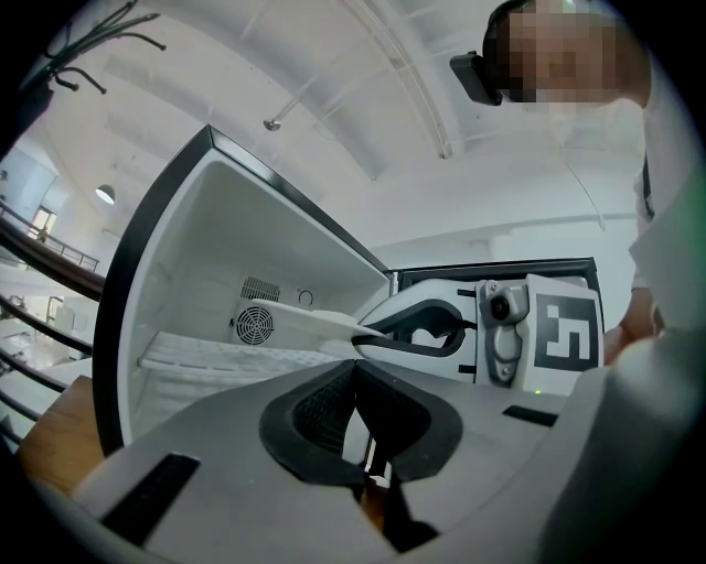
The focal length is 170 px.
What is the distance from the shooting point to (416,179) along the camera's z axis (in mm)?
2544

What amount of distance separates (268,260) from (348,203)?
11.676 ft

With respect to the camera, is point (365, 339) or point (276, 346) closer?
point (365, 339)

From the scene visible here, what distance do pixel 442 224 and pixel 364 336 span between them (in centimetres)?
245.9

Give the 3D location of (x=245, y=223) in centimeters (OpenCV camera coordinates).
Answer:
(-15.0, -8.1, 19.9)

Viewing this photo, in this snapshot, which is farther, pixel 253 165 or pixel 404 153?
pixel 404 153

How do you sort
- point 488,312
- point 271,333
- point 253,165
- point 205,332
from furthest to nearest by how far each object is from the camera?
point 271,333
point 205,332
point 253,165
point 488,312

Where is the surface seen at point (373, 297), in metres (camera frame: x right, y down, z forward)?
(0.046, 0.040, 0.401)

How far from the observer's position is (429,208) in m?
2.262

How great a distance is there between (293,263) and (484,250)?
2.980 metres

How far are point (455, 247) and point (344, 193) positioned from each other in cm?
262.6

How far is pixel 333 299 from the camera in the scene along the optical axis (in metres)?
0.463

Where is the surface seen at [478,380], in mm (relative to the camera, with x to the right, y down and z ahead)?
(82, 66, 85)

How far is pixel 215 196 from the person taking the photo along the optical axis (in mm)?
149

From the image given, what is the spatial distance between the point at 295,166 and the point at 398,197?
7.450 feet

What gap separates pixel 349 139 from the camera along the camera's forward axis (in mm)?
2381

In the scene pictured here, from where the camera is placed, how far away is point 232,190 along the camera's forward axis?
146 millimetres

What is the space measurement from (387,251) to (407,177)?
143.1cm

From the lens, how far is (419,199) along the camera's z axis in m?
2.408

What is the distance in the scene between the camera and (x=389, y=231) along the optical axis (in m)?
2.632

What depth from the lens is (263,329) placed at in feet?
1.119

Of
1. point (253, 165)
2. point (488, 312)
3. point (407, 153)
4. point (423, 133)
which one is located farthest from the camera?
point (407, 153)

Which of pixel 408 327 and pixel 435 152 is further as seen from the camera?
pixel 435 152
